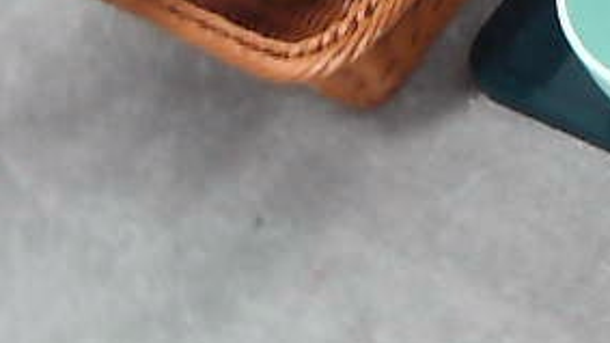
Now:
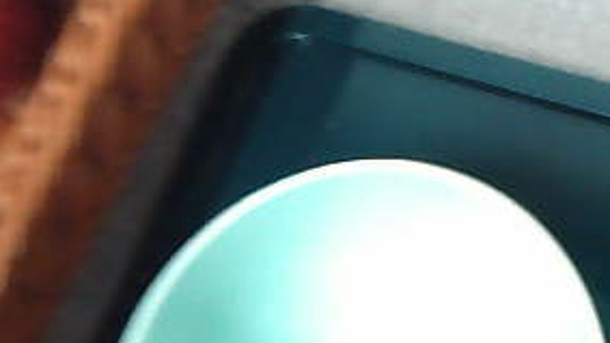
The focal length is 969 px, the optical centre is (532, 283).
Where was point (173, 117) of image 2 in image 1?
out of view
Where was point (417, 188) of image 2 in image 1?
out of view
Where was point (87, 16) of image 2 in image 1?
out of view
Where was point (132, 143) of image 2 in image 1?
out of view
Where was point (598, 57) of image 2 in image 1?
out of view
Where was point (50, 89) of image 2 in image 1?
out of view
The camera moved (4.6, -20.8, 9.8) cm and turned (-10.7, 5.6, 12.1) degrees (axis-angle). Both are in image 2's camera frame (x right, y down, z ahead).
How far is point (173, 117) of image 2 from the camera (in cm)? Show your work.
Match in image 1: out of view, so can't triangulate
Depth by eye ≈ 32.1 cm
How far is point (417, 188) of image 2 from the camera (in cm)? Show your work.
Match in image 1: out of view, so can't triangulate
Depth by eye ≈ 23.4 cm
